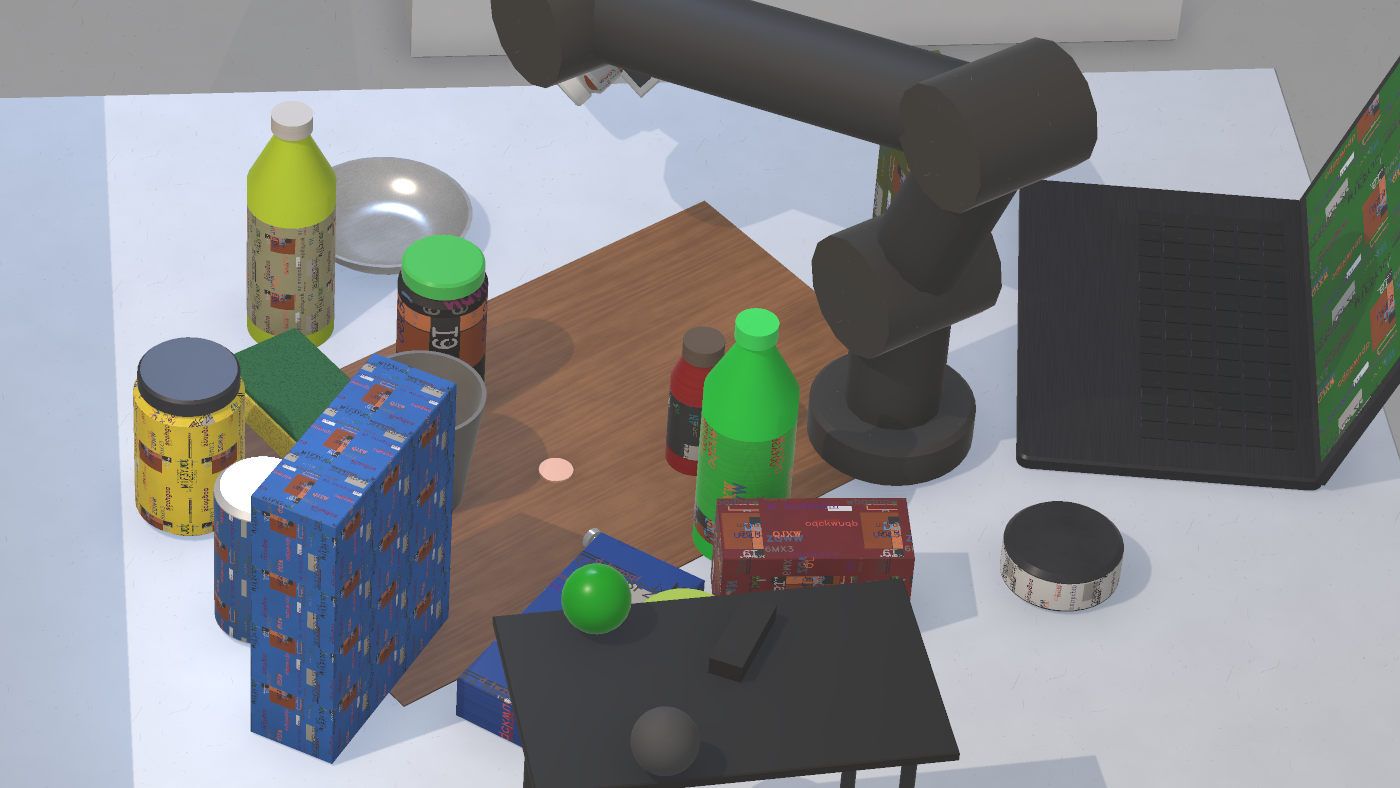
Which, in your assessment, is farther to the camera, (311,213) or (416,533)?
(311,213)

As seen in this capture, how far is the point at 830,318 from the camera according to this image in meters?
3.671

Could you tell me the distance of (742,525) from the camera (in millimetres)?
3566

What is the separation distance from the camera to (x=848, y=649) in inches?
129.56

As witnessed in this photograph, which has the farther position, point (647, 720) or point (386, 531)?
point (386, 531)

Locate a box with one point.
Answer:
(351,556)

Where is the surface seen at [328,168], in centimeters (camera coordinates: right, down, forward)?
(-26.7, -16.2, 372.0)

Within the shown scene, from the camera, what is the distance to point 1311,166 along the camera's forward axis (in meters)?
5.330

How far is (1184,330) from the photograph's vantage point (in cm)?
385.0

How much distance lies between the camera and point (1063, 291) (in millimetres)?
3877

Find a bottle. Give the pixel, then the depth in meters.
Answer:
(745, 424), 3.555 meters

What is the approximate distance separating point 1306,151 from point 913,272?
1823 mm

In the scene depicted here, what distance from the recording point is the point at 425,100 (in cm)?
402.8

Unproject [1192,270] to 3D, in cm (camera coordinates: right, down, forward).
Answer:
(37.1, -9.3, 390.4)

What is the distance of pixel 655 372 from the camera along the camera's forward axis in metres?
3.797

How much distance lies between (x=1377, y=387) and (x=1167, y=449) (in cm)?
16.4

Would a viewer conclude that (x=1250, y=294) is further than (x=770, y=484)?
Yes

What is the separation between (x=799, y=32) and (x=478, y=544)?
429mm

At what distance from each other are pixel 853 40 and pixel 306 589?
1.771 feet
